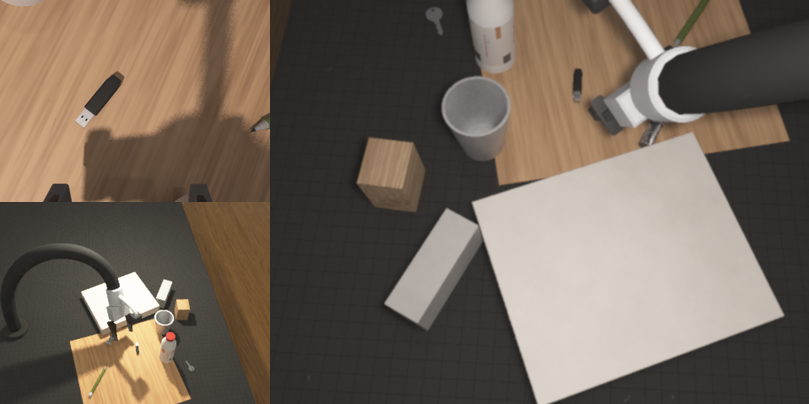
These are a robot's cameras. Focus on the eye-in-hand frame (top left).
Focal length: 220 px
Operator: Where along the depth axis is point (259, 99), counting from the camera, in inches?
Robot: Somewhere near 7.6 in.
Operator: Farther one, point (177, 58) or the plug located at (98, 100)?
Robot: Probably point (177, 58).
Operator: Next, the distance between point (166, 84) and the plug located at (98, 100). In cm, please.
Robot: 5.8 cm
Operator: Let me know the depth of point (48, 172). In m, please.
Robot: About 0.160 m.
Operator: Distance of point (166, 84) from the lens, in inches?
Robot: 7.1 in, roughly.
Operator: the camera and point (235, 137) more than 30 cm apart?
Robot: nope
